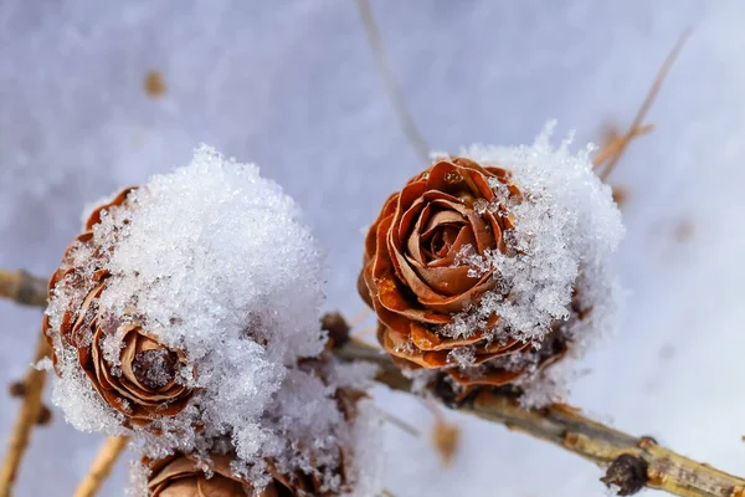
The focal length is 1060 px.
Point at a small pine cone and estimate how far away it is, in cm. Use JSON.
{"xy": [92, 329], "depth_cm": 9.9}
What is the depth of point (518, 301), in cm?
10.2
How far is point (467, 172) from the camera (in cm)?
10.3
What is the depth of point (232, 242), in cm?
10.4
